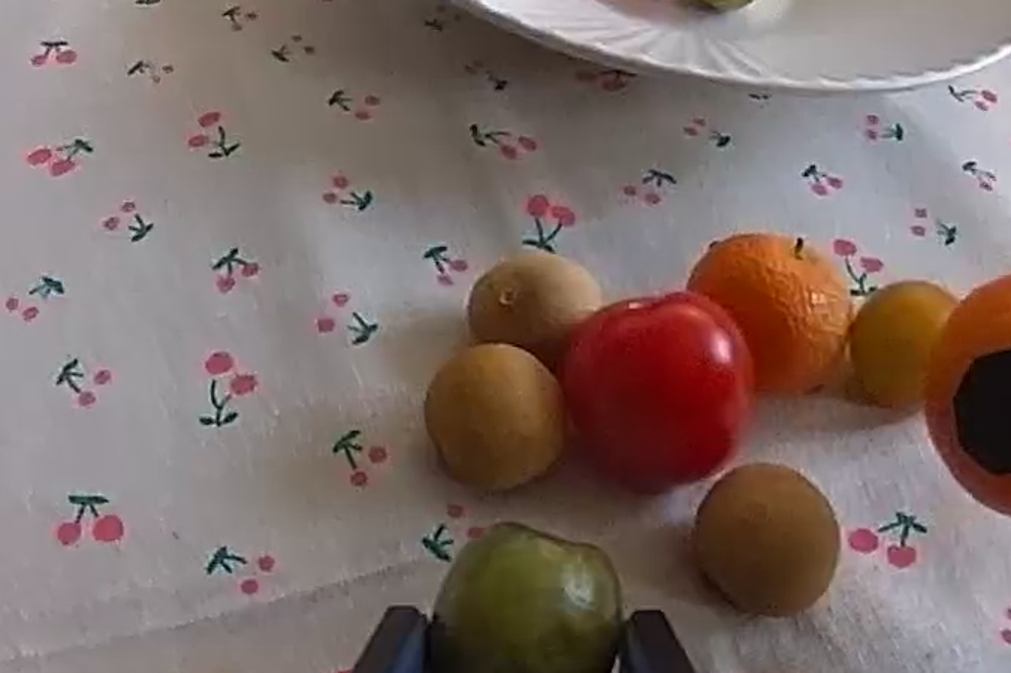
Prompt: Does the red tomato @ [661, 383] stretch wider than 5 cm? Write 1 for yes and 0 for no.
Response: 0

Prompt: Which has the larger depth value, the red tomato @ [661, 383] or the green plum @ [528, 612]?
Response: red tomato

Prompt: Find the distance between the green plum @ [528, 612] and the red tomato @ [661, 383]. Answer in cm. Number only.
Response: 7.6

